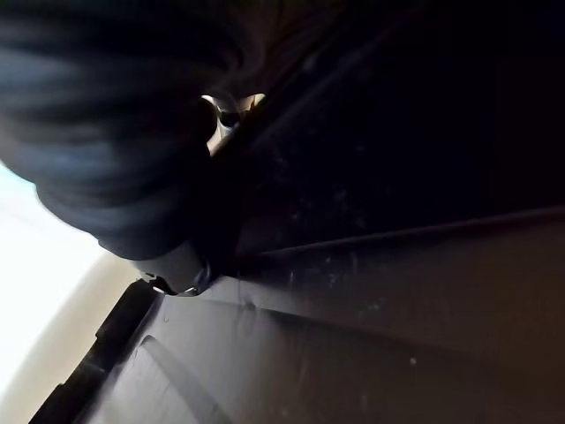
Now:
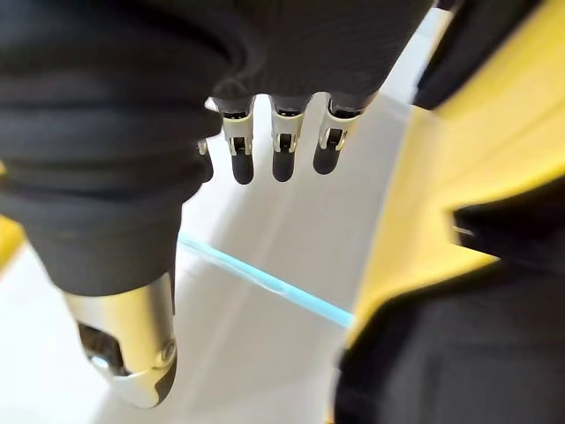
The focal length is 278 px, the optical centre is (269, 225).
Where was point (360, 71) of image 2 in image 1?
on the gripper
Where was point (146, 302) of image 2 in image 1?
on the gripper
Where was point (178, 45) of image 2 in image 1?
on the gripper
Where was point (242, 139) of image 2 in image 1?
moved
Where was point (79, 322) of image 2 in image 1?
on the gripper
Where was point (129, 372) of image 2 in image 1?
on the gripper
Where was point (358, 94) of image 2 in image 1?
on the gripper
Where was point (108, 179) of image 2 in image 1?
on the gripper
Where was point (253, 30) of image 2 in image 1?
on the gripper
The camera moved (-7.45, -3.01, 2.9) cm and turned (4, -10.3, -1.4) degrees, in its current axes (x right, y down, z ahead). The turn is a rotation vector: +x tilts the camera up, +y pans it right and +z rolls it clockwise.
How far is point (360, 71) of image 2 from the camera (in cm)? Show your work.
Same point in image 1: it moves with the camera, so can't triangulate
Estimated depth ≈ 9.1 cm
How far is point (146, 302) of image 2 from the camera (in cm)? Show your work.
Same point in image 1: it moves with the camera, so can't triangulate
Estimated depth ≈ 9.0 cm
